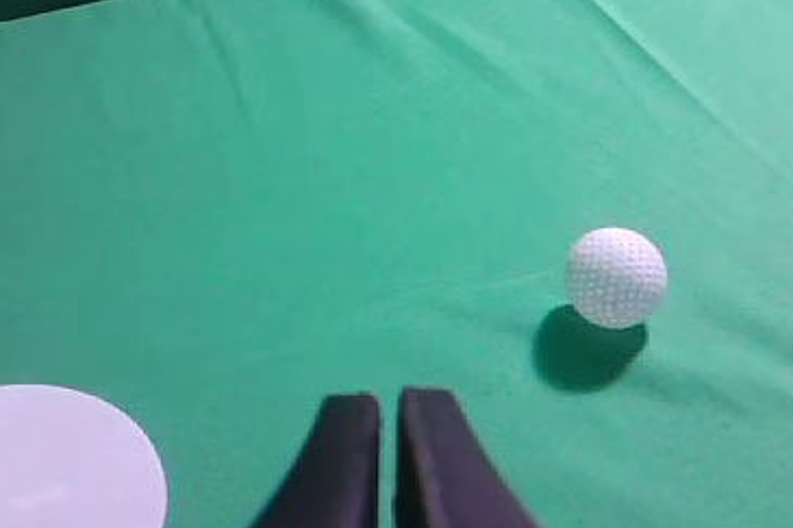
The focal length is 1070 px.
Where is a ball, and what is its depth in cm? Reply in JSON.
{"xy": [618, 272], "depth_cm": 41.0}
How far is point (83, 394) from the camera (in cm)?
42.1
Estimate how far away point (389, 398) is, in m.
0.415
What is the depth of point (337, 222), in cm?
50.7
